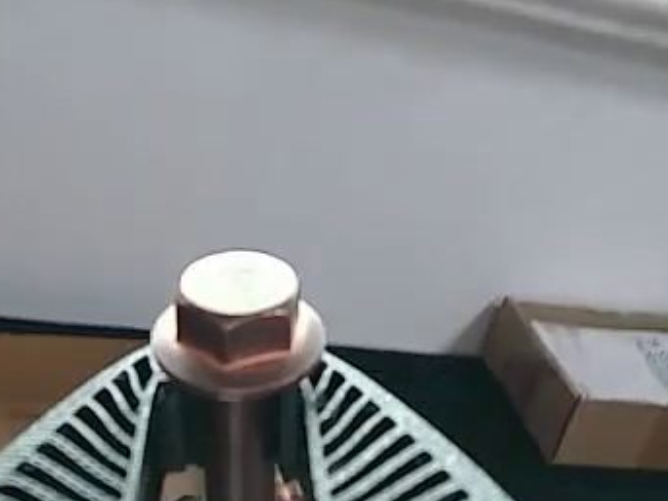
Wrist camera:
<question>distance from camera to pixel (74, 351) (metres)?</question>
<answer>0.442 m</answer>
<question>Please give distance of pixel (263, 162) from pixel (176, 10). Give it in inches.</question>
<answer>3.9 in</answer>
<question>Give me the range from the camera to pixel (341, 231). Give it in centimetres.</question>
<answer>53.8 cm</answer>
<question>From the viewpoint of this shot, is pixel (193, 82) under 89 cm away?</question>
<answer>yep</answer>
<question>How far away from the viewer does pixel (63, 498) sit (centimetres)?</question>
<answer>9.4 cm</answer>
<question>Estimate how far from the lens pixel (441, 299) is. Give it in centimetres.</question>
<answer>58.5 cm</answer>
